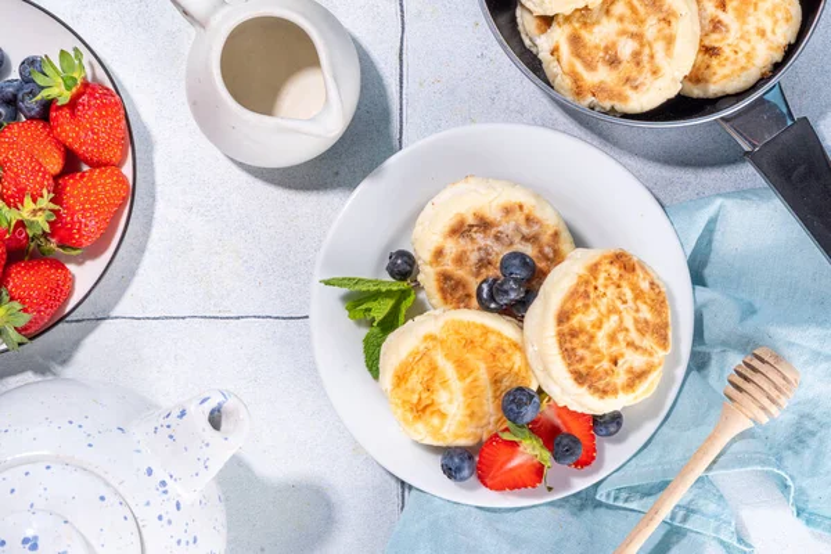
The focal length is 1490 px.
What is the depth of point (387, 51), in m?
0.860
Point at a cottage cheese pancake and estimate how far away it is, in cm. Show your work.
Position in the image: (599, 331)
Edges: (585, 412), (612, 251)
Span in pixels = √((612 - 585)² + (412 - 251)²) = 163 px
Physical span ≈ 8.6 cm
Depth = focal length × physical span / span in pixels = 1490 × 8.6 / 163 = 78.6 cm
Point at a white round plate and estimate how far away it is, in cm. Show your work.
Position in the image: (391, 227)
Edges: (335, 407), (626, 172)
Span in pixels = √((626 - 335)² + (407 - 172)²) = 374 px
Physical span ≈ 20.8 cm
Depth = focal length × physical span / span in pixels = 1490 × 20.8 / 374 = 82.9 cm
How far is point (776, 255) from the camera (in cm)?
84.4
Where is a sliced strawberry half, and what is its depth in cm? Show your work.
Position in the image: (513, 460)
Edges: (477, 468), (549, 452)
Span in pixels = √((549 - 477)² + (468 - 452)²) = 74 px
Physical span ≈ 4.0 cm
Depth = focal length × physical span / span in pixels = 1490 × 4.0 / 74 = 80.5 cm
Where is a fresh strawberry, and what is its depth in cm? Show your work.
Position in the image: (83, 111)
Edges: (47, 57), (117, 165)
Span in pixels = √((117 - 47)² + (165 - 57)²) = 129 px
Physical span ≈ 6.9 cm
Depth = focal length × physical span / span in pixels = 1490 × 6.9 / 129 = 79.7 cm
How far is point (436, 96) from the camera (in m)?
0.861
